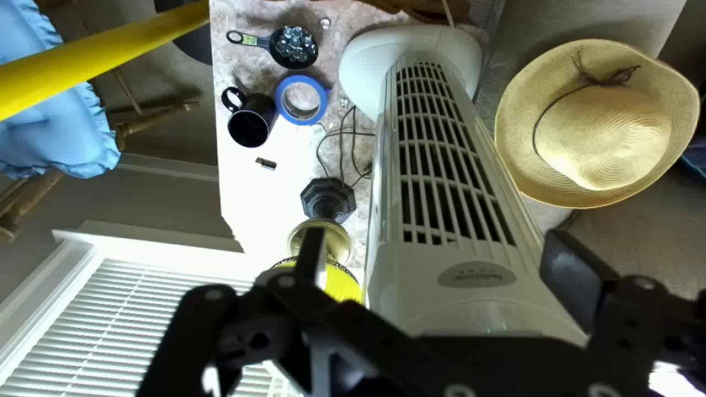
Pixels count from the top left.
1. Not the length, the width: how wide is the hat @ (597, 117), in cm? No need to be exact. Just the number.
32
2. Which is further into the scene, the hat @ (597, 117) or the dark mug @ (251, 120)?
dark mug
